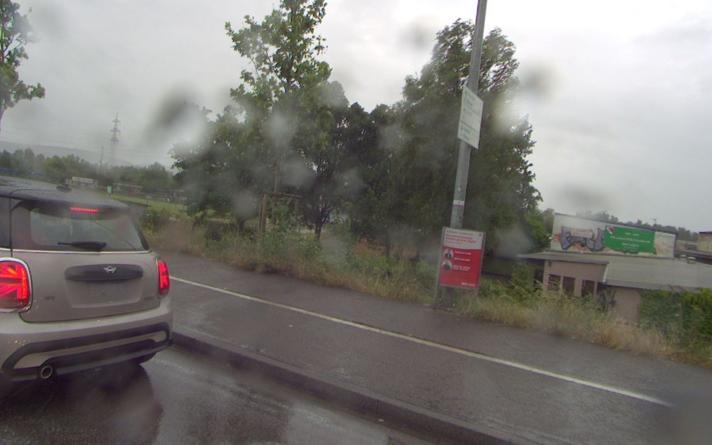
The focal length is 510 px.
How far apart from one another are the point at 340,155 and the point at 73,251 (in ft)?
119

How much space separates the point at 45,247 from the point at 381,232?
34.2 m

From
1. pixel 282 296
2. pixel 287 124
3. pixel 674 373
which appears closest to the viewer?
pixel 674 373

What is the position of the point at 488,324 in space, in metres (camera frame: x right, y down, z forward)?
(1.89, 1.41, 7.64)

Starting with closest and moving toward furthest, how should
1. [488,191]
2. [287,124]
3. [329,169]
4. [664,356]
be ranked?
1. [664,356]
2. [287,124]
3. [488,191]
4. [329,169]

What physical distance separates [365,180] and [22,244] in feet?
121

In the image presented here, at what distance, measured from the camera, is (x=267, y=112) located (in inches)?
456

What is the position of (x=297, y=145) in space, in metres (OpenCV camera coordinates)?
(-1.27, -1.61, 11.04)

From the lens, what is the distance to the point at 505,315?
25.7 ft

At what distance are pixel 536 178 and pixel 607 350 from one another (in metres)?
50.6

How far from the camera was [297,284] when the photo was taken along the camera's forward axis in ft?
28.9

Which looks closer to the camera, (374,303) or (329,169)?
(374,303)

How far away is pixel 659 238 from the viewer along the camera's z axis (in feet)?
165

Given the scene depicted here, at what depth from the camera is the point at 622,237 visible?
169 ft

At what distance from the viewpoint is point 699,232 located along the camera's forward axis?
59366 millimetres

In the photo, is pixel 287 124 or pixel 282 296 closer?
pixel 282 296

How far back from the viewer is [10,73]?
15.1m

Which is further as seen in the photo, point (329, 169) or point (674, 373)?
point (329, 169)

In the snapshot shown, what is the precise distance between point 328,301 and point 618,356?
3.79 m

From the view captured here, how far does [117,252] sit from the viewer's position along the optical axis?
137 inches

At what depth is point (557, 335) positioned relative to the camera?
7.59m

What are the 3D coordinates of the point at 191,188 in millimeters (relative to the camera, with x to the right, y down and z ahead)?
(-13486, -2650, 41015)

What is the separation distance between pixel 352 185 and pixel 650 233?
29622 mm
